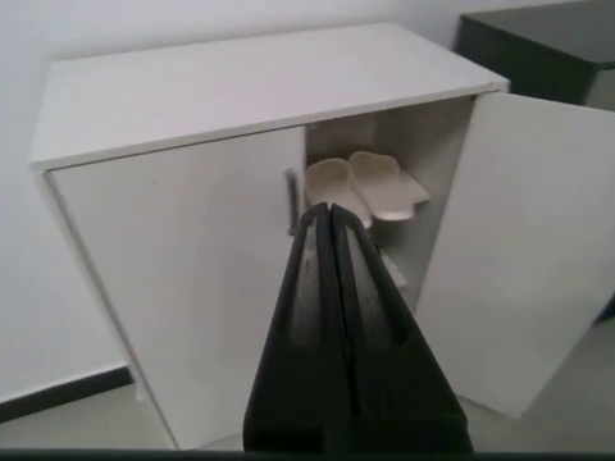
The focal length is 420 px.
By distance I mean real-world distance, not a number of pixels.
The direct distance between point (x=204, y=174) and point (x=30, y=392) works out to 0.84 m.
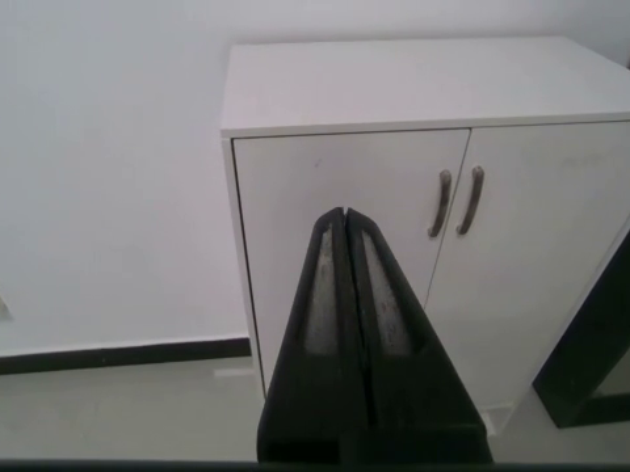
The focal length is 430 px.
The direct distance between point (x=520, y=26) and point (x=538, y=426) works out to 0.88 m.
